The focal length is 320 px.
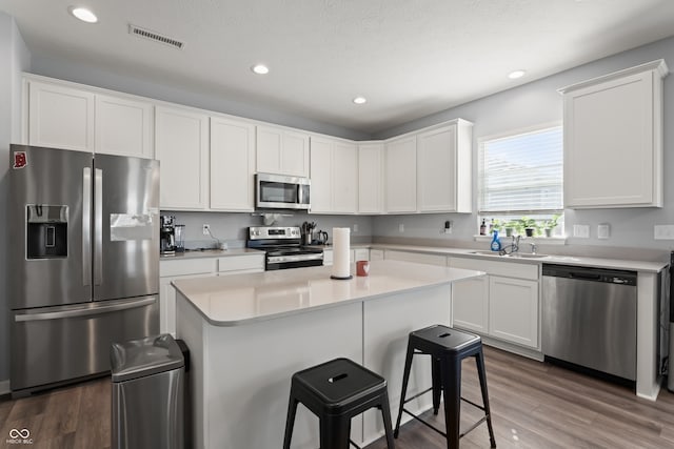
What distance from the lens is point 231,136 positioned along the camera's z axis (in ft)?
12.4

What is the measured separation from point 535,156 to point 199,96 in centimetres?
393

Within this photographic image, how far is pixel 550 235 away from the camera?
333 cm

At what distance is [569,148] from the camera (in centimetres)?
293

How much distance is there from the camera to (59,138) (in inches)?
111

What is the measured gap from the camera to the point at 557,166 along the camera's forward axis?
10.9 ft

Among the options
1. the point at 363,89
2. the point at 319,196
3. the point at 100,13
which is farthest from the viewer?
the point at 319,196

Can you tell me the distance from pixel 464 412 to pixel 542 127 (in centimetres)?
293

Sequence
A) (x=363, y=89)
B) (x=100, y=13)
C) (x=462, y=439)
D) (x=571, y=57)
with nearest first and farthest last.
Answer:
(x=462, y=439), (x=100, y=13), (x=571, y=57), (x=363, y=89)

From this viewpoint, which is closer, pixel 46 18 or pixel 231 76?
pixel 46 18

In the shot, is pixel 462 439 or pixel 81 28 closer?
pixel 462 439

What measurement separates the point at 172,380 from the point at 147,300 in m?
1.67

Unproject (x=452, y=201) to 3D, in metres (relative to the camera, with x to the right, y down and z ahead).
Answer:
(1.42, -0.29, 3.95)

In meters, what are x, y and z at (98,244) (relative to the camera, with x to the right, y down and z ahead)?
(-1.91, 0.16, 2.56)

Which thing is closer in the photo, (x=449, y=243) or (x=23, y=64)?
(x=23, y=64)

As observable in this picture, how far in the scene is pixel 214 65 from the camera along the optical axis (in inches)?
124

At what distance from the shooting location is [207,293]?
1.59m

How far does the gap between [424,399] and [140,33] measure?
11.5 ft

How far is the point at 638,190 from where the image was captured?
101 inches

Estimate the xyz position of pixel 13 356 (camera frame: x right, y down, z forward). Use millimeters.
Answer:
(-2335, 957, 2307)

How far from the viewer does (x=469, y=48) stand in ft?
9.21

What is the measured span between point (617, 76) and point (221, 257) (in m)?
3.93

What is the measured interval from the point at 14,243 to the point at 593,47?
4894 millimetres
